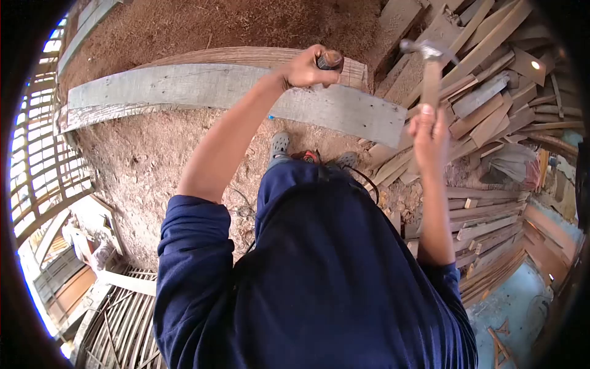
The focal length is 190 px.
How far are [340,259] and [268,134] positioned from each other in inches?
45.26

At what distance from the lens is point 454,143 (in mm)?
995

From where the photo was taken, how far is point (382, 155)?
133.0 cm

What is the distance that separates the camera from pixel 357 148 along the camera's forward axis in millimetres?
1341

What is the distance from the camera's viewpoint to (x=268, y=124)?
1209 mm

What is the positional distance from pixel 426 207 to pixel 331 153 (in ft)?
3.60

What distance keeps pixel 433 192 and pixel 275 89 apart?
0.33 m

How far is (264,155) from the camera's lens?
134.3 cm

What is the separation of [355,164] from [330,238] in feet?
3.90

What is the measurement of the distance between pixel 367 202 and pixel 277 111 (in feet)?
0.91

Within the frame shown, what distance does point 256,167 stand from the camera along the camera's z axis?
1374 millimetres

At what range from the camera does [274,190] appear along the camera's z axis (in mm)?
433

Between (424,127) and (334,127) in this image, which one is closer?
(424,127)

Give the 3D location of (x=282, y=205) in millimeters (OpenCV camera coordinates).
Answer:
(-38, 40, 369)

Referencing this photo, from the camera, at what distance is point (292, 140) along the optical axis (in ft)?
4.23

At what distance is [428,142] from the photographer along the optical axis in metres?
0.24

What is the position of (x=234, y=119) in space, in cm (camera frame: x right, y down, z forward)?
(-10.7, -10.4, 27.4)

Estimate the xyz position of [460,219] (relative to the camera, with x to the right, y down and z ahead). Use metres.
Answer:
(1.879, 0.407, 1.628)

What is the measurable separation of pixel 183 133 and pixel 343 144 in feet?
4.00
